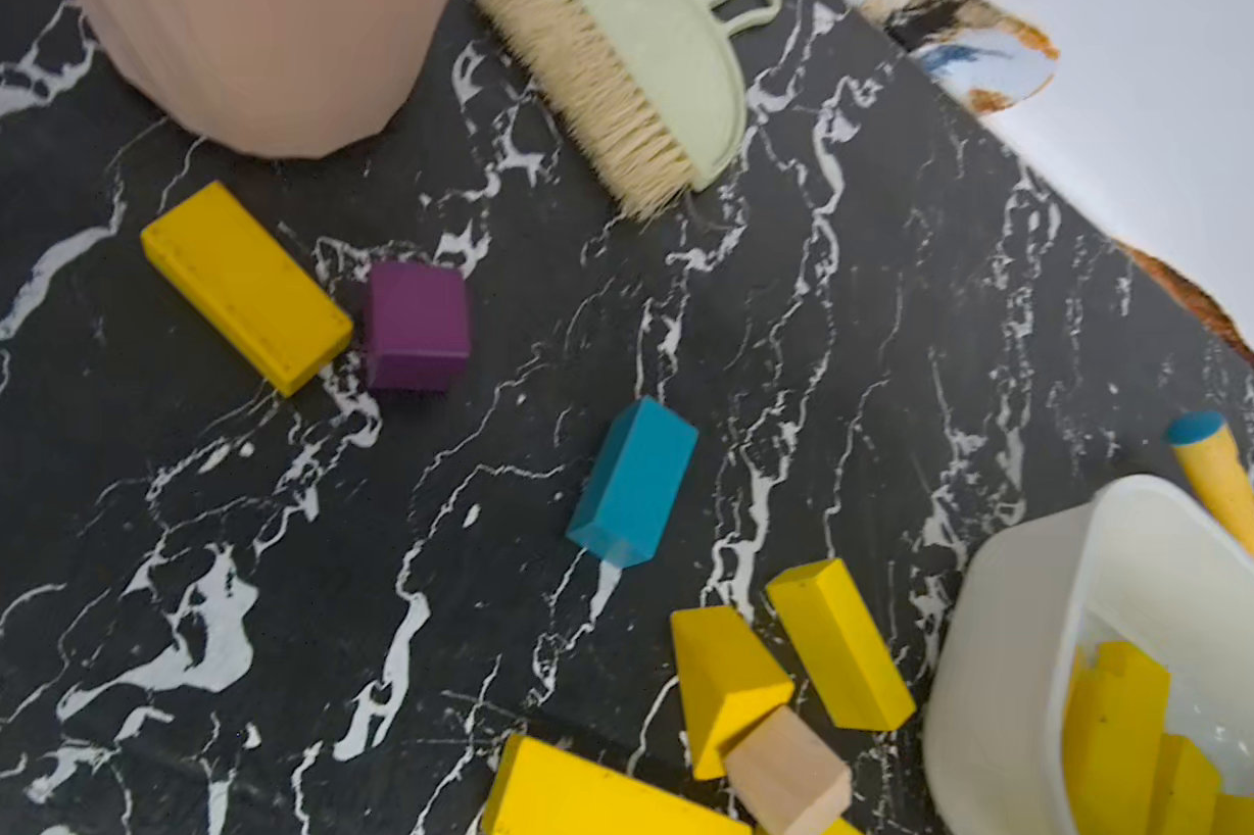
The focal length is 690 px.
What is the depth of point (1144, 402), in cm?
39.7
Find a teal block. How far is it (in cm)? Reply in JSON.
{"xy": [624, 506], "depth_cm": 23.1}
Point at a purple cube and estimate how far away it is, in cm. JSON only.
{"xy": [420, 310], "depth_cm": 21.5}
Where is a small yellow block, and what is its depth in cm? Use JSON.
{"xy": [208, 247], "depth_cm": 21.1}
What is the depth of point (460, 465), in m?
0.240
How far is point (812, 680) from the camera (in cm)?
27.4
